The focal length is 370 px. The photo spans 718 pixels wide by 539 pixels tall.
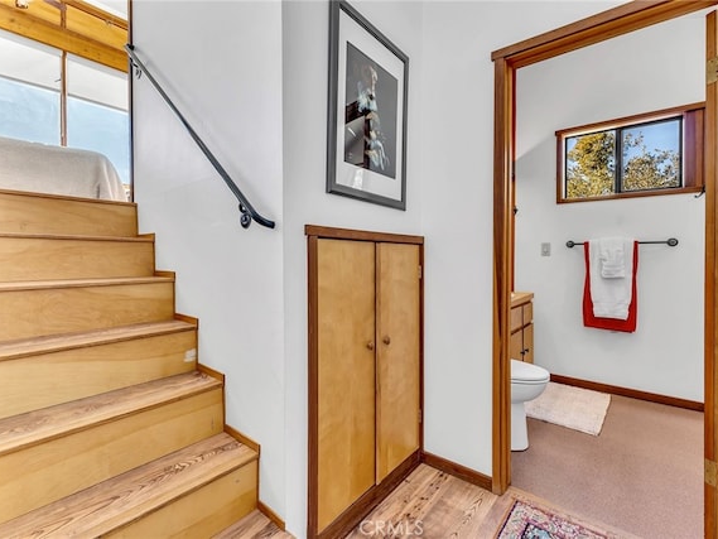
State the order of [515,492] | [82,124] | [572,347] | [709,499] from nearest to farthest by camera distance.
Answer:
[709,499] < [515,492] < [572,347] < [82,124]

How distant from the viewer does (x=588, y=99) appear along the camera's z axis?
306cm

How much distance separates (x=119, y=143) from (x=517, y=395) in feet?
16.4

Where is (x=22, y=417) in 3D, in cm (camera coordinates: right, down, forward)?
(-115, 50, 124)

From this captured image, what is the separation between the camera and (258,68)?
1.35 metres

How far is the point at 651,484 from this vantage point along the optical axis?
181 centimetres

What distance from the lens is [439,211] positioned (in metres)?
1.89

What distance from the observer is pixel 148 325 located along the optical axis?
173cm

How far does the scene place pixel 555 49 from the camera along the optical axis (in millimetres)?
1593

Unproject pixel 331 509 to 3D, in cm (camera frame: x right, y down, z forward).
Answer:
(-11, 93, 143)

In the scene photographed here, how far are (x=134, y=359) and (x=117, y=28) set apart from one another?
440cm

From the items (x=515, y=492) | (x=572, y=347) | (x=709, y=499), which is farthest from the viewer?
(x=572, y=347)

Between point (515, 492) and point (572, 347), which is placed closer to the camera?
point (515, 492)

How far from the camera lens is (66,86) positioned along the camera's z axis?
408 centimetres

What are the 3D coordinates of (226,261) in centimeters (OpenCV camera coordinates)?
(-55, -3, 152)

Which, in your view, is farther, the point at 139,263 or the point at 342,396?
the point at 139,263

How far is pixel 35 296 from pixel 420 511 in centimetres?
182

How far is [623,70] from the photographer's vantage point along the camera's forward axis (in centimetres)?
289

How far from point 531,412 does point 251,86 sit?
2629mm

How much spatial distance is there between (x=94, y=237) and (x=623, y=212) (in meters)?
3.58

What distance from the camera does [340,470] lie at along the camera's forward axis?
57.4 inches

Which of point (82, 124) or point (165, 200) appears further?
point (82, 124)

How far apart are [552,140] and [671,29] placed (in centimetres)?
99
